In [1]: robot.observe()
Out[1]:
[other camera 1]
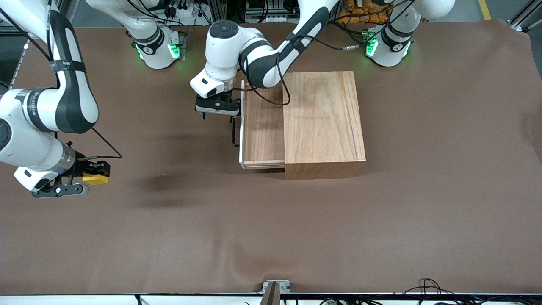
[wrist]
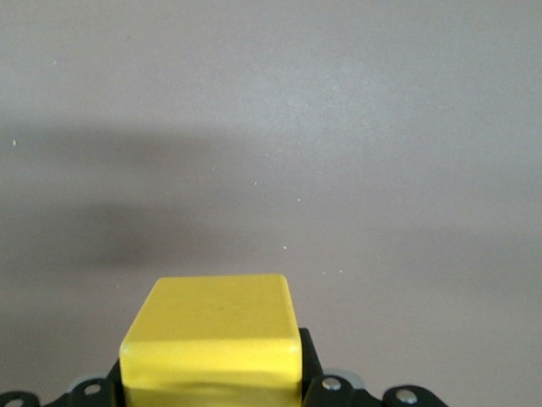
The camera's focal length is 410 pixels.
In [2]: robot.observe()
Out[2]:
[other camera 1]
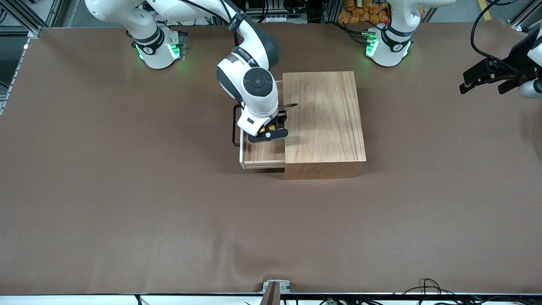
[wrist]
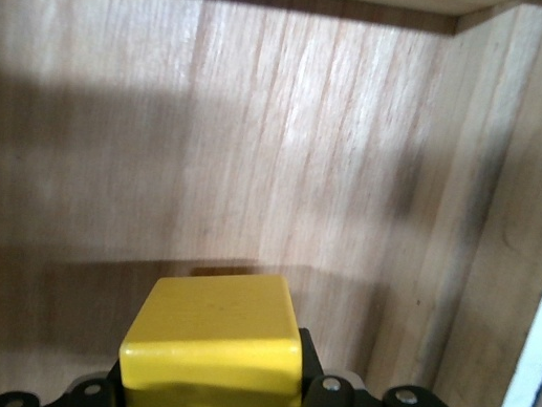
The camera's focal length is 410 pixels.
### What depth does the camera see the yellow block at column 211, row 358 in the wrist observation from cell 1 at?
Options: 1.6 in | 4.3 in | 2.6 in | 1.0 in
4.3 in

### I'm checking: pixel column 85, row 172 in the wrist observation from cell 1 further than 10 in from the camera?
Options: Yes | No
Yes

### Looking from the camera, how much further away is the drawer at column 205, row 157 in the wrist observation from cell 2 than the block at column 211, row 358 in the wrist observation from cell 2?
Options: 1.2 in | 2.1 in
2.1 in

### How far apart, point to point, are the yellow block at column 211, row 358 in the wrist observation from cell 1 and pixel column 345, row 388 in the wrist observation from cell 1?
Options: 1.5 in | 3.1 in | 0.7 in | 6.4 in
1.5 in

